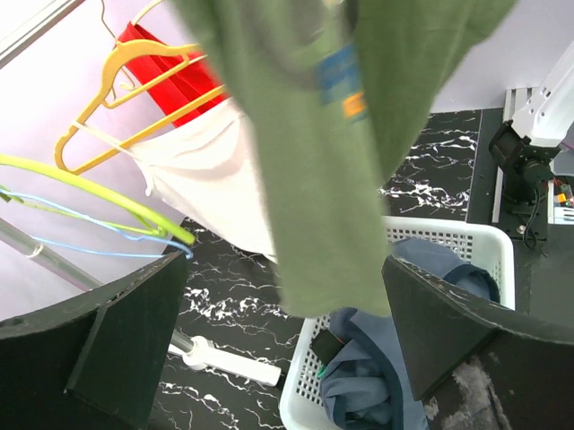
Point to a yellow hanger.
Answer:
(117,90)

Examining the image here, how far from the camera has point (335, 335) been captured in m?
0.49

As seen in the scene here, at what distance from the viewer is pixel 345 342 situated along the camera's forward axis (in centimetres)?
47.8

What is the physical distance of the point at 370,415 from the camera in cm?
45.5

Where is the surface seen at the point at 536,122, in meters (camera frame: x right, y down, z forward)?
(0.353, -0.137, 0.492)

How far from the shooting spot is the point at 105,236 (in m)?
0.78

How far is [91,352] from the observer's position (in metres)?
0.08

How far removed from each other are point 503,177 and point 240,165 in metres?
0.49

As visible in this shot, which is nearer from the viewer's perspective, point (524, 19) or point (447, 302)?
point (447, 302)

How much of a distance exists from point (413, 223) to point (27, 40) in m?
0.57

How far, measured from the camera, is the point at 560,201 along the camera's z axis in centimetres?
59.5

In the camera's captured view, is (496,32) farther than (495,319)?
Yes

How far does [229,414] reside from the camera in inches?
23.29

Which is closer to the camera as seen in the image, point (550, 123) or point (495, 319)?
point (495, 319)

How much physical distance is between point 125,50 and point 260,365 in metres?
0.55

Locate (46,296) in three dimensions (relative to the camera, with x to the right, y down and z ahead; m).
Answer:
(-0.482, 0.155, 0.688)

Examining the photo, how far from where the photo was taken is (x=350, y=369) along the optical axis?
46.0 centimetres

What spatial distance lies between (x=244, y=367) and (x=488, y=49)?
81.9 centimetres
